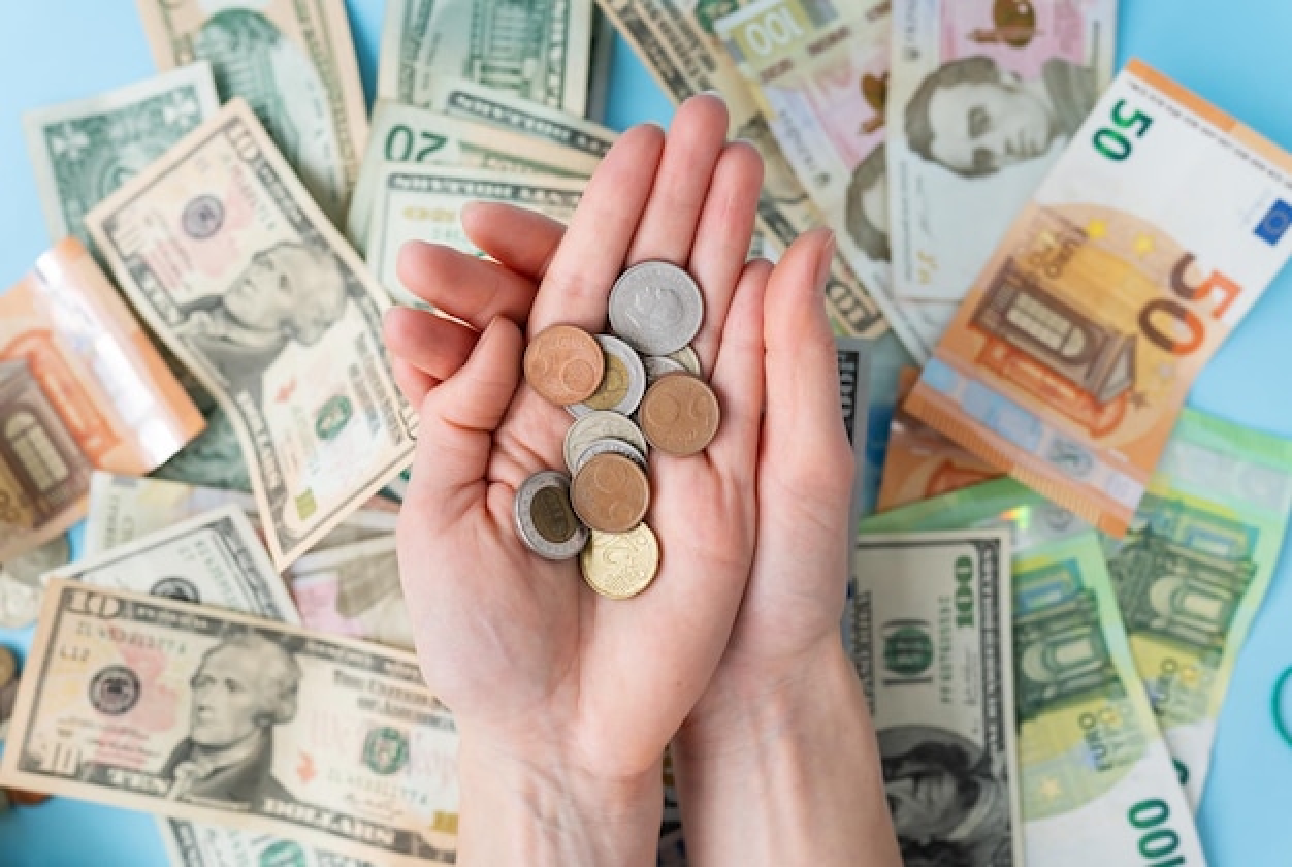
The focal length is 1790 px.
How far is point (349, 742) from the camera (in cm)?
60.5
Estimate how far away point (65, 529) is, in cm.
62.2
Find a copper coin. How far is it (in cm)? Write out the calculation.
Pixel: (564, 364)
Edge pixels: (531, 341), (597, 387)
Size in pixels = √((597 − 531)² + (387 − 341)²) = 80 px
True size ≈ 2.1 cm
Depth = focal length × true size / size in pixels = 1790 × 2.1 / 80 = 47.0 cm
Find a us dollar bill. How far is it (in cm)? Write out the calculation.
Pixel: (265, 323)
Edge pixels: (178, 145), (356, 504)
Size in pixels = √((356 − 178)² + (504 − 145)²) = 401 px
True size ≈ 13.6 cm
Depth = focal length × true size / size in pixels = 1790 × 13.6 / 401 = 60.7 cm
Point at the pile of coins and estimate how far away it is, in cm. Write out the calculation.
Pixel: (616, 424)
Edge pixels: (587, 581), (657, 263)
Size in pixels = √((657 − 587)² + (581 − 263)²) = 326 px
True size ≈ 8.8 cm
Depth = focal length × true size / size in pixels = 1790 × 8.8 / 326 = 48.3 cm
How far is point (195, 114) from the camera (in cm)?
61.3
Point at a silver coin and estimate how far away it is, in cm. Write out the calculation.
Pixel: (655, 308)
Edge pixels: (614, 285), (698, 331)
Size in pixels = √((698 − 614)² + (331 − 285)²) = 96 px
True size ≈ 2.6 cm
Depth = focal length × true size / size in pixels = 1790 × 2.6 / 96 = 48.5 cm
